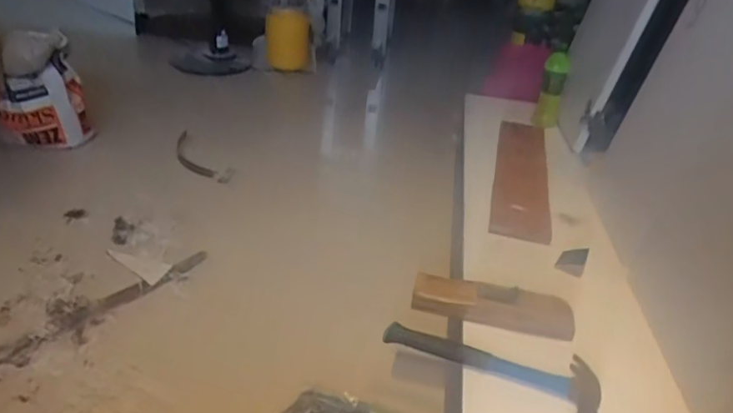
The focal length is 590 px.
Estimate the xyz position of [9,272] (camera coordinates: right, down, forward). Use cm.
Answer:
(-66.1, 12.2, 111.0)

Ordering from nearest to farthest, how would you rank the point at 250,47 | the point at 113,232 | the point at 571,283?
the point at 571,283 → the point at 113,232 → the point at 250,47

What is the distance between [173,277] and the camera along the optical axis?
44.39 inches

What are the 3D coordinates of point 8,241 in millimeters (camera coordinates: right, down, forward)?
(-730, 71, 1223)

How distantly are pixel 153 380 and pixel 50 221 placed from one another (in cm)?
60.0

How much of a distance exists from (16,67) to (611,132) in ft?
4.892

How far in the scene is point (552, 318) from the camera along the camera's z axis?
0.893 m

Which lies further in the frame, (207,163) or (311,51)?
(311,51)

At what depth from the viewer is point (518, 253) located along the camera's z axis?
1.085m

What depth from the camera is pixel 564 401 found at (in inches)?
29.79

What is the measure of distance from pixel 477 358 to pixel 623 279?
0.387 meters

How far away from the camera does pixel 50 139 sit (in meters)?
1.581

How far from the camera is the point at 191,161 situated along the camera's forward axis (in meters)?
1.542

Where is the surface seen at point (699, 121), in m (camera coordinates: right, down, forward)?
(0.555, -0.142, 0.978)

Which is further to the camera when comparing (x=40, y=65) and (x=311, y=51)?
(x=311, y=51)

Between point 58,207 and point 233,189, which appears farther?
point 233,189

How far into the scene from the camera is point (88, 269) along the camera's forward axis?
112.3cm

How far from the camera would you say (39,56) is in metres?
1.543

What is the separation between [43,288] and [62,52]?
817mm

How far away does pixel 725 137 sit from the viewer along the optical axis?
98.1 cm

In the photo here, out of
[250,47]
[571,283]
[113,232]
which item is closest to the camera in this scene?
[571,283]

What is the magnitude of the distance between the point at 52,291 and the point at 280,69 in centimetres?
182.5

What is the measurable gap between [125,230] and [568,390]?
36.58 inches
